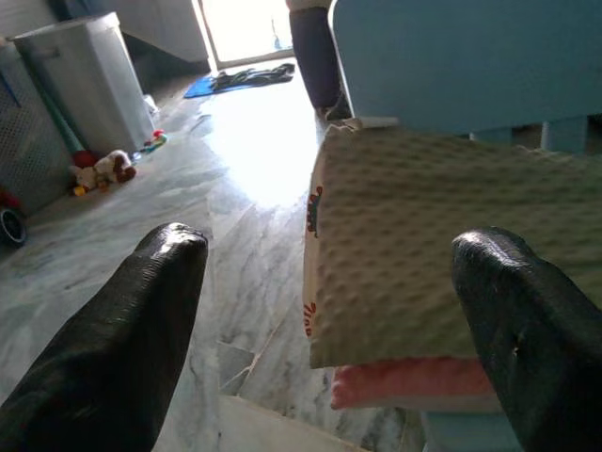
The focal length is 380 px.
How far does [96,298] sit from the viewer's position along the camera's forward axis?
6.7 centimetres

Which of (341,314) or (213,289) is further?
(213,289)

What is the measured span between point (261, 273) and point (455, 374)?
0.714 meters

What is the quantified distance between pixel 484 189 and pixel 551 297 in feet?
1.309

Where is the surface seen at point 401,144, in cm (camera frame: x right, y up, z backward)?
(11.4, 9.7, -45.6)

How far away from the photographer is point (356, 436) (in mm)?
673

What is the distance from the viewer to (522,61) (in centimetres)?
44.4

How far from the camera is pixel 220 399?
30.39 inches

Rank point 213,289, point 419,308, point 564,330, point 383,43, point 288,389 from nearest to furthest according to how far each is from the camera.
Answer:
point 564,330
point 419,308
point 383,43
point 288,389
point 213,289

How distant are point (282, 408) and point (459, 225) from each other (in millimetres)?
528

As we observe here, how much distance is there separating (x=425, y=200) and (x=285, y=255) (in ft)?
2.174

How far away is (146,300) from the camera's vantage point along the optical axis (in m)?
0.067

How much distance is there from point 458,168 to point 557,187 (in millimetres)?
105

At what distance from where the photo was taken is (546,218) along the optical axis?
1.285 feet

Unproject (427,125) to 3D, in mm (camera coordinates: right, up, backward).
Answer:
(150, 124, -473)

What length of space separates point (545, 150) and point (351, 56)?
269 millimetres

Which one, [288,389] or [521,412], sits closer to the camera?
[521,412]

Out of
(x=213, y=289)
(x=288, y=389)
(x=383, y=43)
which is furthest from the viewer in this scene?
(x=213, y=289)

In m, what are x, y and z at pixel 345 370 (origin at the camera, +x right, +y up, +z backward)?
(0.041, -0.146, -0.389)

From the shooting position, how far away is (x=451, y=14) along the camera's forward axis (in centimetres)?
42.4

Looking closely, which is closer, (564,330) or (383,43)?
(564,330)

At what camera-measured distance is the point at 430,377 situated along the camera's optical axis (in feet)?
1.164

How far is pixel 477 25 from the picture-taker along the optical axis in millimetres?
429
